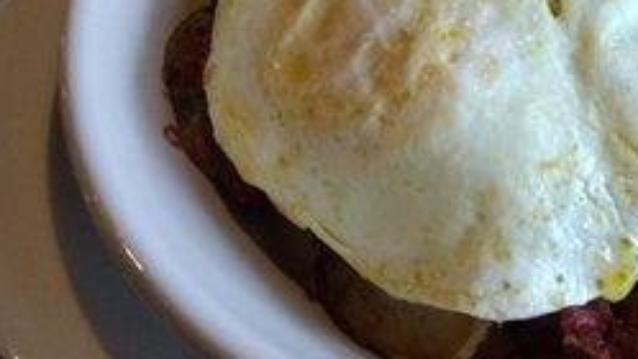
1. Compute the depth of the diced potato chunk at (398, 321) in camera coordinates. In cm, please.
33.3 centimeters
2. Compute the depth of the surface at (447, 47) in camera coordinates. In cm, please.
32.7 centimeters
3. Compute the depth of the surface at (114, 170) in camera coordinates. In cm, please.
33.2 centimeters
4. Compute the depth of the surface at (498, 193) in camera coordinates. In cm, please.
32.1 centimeters
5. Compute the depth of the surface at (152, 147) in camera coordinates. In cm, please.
34.4 centimeters
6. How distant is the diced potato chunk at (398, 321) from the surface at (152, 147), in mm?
49 millimeters
